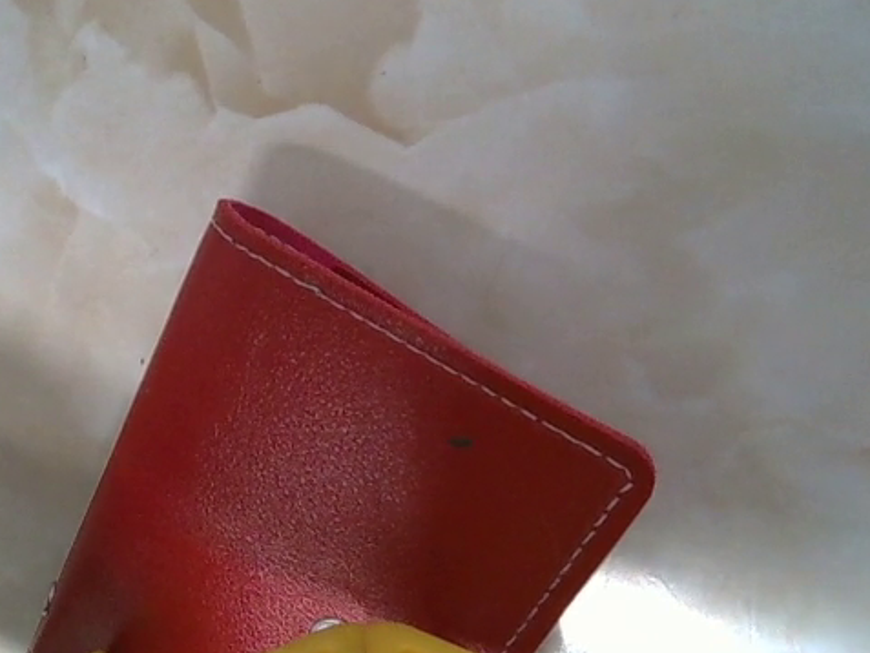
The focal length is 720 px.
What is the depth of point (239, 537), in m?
0.116
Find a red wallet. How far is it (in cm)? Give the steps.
Pixel: (320, 462)
Opposite edges: (121, 433), (554, 623)
Size in the image = √((554 − 121)² + (623 − 433)²) = 473 px
Real size ≈ 7.6 cm
Distance from the camera = focal length × real size ÷ size in the image = 720 × 7.6 ÷ 473 = 11.6 cm
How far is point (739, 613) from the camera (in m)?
0.112
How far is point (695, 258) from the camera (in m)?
0.103
